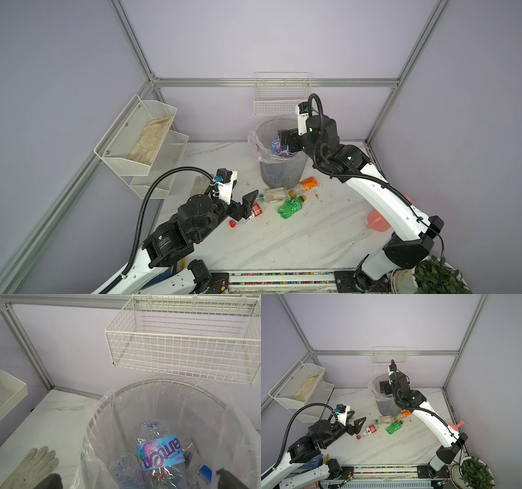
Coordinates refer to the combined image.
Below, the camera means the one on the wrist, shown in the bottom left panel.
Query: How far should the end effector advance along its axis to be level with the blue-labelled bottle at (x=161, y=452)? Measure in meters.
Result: ~0.160 m
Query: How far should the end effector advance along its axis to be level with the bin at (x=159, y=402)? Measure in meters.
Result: ~0.263 m
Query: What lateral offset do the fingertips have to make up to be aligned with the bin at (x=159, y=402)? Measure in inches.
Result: right by 2.2 in
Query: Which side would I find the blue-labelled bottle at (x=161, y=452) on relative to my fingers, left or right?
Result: right
